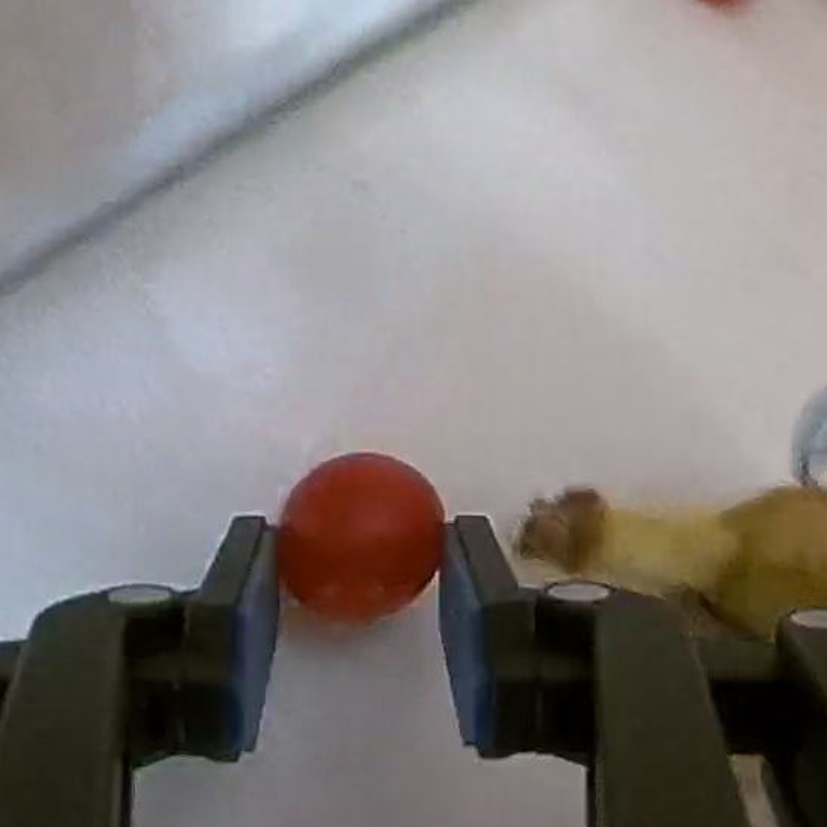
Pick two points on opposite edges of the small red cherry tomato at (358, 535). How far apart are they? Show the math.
Physical span ≈ 2.5 cm
Opposite edges: (358, 452), (358, 627)
Apparent span = 627 - 452 = 175 px
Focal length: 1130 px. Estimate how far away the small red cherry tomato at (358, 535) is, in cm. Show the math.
Distance from the camera = focal length × physical span / apparent span = 1130 × 2.5 / 175 = 16.1 cm
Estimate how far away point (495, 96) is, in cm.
25.4
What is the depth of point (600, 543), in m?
0.173
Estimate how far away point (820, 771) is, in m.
0.077
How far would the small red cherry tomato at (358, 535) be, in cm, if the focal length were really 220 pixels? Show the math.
Distance from the camera = focal length × physical span / apparent span = 220 × 2.5 / 175 = 3.1 cm
